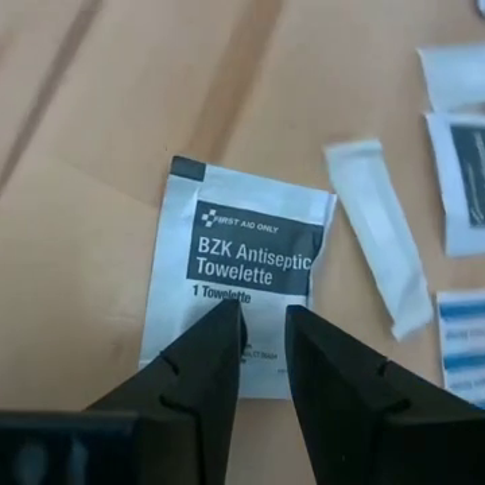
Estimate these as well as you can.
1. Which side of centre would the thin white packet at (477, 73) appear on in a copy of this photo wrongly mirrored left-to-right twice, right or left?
right
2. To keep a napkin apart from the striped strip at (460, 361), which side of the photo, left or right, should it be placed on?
left
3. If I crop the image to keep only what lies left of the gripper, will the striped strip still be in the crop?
no
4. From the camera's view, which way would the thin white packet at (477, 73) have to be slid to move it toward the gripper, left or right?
left
